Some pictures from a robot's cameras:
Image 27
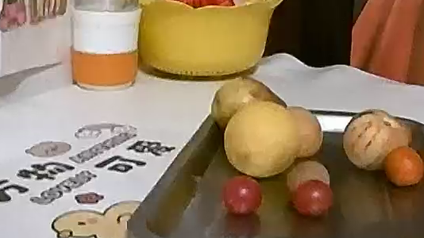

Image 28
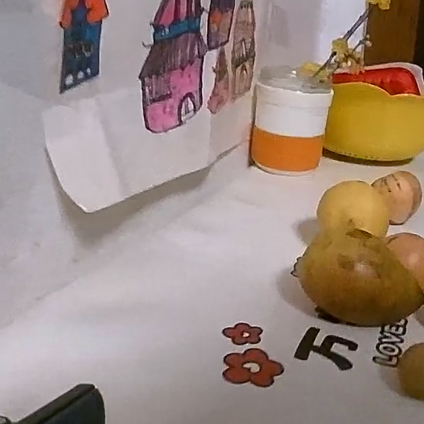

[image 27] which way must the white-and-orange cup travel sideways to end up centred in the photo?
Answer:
right
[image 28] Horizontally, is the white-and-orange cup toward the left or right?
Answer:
right
